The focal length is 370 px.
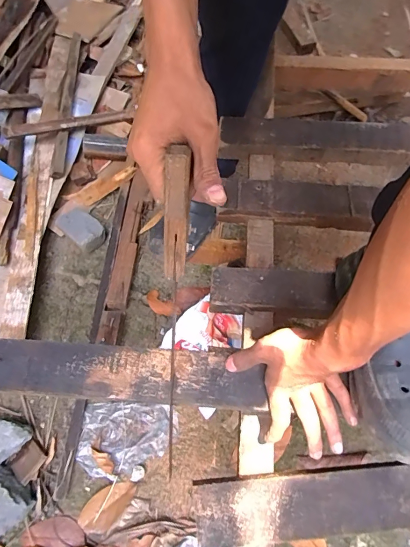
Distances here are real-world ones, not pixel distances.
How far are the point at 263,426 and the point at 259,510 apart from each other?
93 mm

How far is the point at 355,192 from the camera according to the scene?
23.68 inches

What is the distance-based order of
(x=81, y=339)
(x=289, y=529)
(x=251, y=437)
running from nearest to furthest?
(x=289, y=529), (x=251, y=437), (x=81, y=339)

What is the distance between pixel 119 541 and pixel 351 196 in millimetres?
711

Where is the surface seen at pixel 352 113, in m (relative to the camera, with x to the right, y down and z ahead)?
(0.438, -0.479, 1.116)

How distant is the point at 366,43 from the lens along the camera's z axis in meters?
1.354

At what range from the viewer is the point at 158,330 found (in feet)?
2.777

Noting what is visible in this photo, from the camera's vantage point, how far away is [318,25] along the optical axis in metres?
1.350

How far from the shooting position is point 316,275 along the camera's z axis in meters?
0.546

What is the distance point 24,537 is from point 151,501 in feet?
0.730

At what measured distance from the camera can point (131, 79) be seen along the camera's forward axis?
3.838 feet

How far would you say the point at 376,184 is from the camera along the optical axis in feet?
3.408

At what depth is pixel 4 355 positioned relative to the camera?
437mm

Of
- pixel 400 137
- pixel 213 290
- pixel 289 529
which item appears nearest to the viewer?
pixel 289 529

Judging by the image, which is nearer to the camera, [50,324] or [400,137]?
[400,137]

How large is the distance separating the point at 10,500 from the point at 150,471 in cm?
23.9

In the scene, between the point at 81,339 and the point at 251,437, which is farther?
the point at 81,339

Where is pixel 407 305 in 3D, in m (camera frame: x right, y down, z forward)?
(0.124, 0.019, 0.236)

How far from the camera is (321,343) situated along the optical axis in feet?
1.083

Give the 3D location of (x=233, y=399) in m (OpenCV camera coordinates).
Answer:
(0.033, 0.143, 0.433)

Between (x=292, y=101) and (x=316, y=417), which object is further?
(x=292, y=101)

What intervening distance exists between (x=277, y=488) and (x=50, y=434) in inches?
19.50

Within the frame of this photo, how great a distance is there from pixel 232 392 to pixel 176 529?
40.7cm
